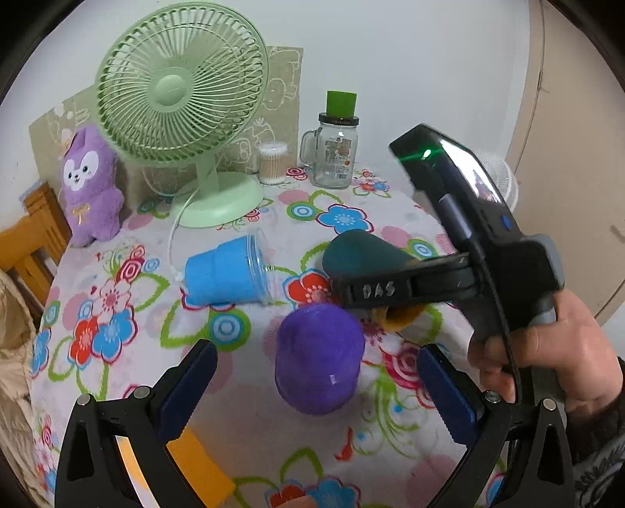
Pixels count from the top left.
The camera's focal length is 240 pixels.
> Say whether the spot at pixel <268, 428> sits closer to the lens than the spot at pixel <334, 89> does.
yep
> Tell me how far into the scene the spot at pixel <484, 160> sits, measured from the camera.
56.2 cm
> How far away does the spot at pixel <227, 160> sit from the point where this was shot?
43.9 cm
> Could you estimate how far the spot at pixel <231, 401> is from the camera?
17.5 cm
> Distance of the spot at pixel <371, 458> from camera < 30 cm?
yep
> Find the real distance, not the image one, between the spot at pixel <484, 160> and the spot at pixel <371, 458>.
82.6 cm
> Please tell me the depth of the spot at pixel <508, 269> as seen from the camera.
8.1 cm
